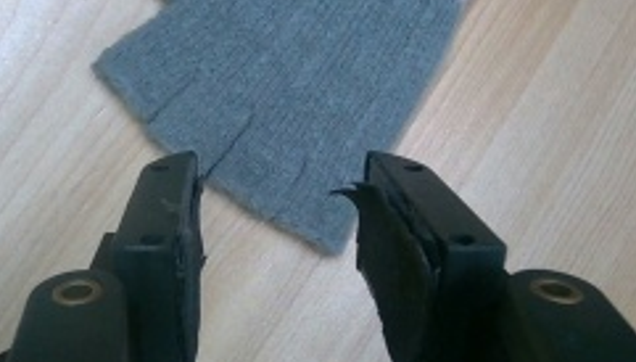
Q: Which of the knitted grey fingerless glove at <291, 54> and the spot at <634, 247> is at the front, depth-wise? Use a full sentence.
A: Weighing the knitted grey fingerless glove at <291, 54> against the spot at <634, 247> for camera distance, the nearer is the knitted grey fingerless glove at <291, 54>.
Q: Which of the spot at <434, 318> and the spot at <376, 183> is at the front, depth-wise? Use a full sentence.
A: Weighing the spot at <434, 318> against the spot at <376, 183> for camera distance, the nearer is the spot at <434, 318>.
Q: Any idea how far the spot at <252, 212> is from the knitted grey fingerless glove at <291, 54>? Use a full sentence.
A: The segment joining the spot at <252, 212> and the knitted grey fingerless glove at <291, 54> has a length of 53 mm.
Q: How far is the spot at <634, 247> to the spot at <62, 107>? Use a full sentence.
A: As the crow flies, the spot at <634, 247> to the spot at <62, 107> is 203 mm.
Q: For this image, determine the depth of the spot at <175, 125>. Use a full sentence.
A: The spot at <175, 125> sits 173 mm from the camera.
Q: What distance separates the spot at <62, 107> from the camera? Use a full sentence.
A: The distance between the lens and the spot at <62, 107> is 169 mm.
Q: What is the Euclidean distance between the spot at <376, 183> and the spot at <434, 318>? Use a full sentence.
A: The real-world distance between the spot at <376, 183> and the spot at <434, 318> is approximately 31 mm.
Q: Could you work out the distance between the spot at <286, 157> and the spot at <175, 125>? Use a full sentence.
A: A straight line from the spot at <286, 157> to the spot at <175, 125> would be 36 mm long.
